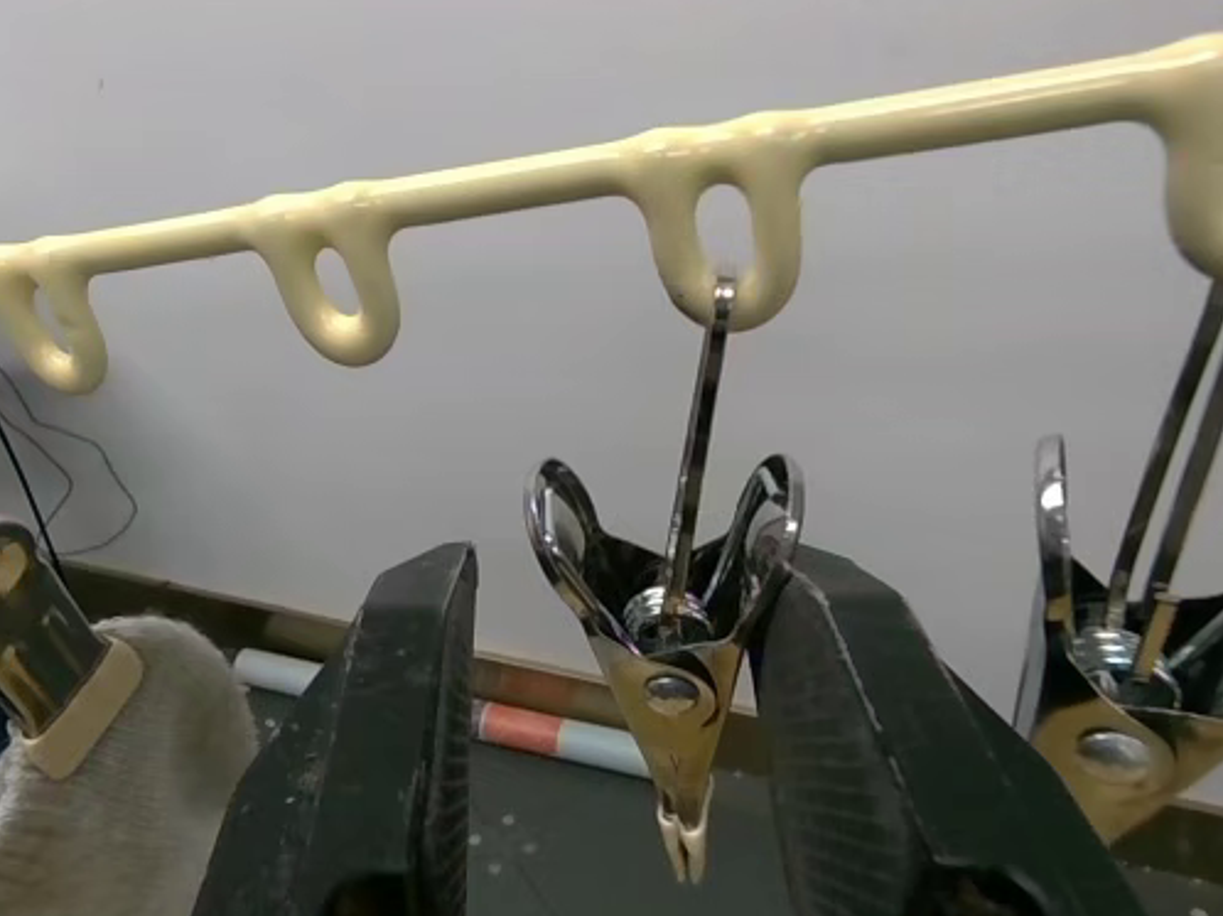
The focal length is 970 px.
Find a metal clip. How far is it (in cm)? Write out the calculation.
Pixel: (671, 617)
Opposite edges: (583, 624), (794, 549)
Size in pixels = sqrt((794 - 583)^2 + (624 - 549)^2) = 224 px
Real size: about 2.3 cm
Distance from the camera = focal length * real size / size in pixels = 970 * 2.3 / 224 = 10.0 cm
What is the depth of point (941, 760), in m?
0.07
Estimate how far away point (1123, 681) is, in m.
0.10
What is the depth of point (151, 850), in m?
0.15
